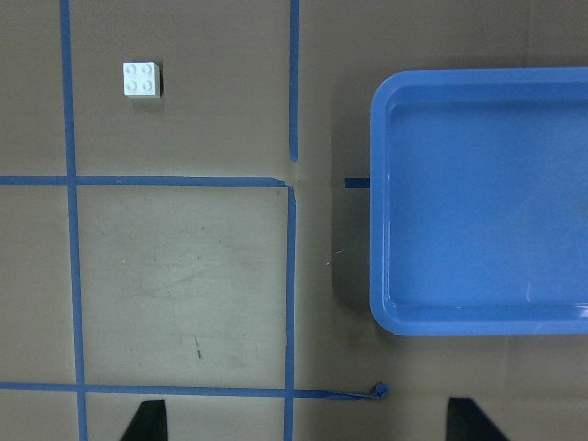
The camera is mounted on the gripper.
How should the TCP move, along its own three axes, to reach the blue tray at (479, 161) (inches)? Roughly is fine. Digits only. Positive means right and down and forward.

+8, -4, +13

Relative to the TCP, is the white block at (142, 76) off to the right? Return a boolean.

False

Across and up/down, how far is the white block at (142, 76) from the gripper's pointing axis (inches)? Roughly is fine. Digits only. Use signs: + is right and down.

-6, -7

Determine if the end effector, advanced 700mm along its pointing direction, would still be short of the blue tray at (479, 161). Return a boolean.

False

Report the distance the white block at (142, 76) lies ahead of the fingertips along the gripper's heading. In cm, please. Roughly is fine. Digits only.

33

